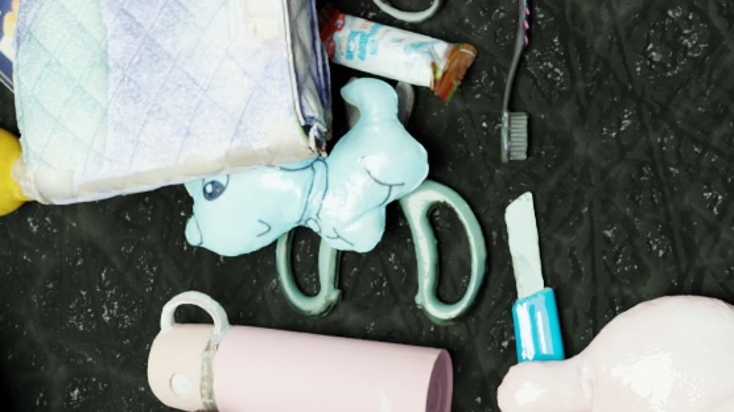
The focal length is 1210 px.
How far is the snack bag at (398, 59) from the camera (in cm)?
75.2
